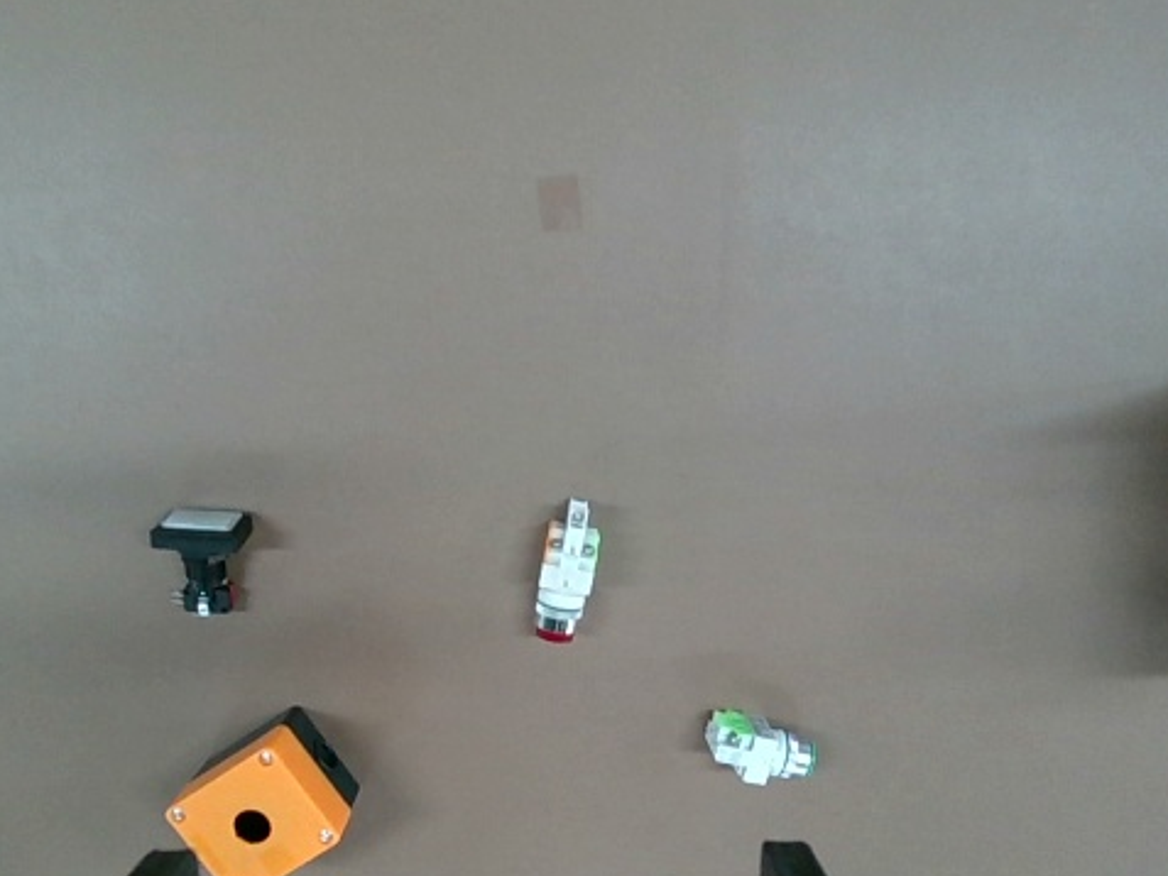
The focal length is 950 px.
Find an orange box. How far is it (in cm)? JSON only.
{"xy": [260, 806], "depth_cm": 53.9}
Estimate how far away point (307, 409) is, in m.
0.561
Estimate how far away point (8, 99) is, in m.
0.526
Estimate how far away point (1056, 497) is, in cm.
57.1
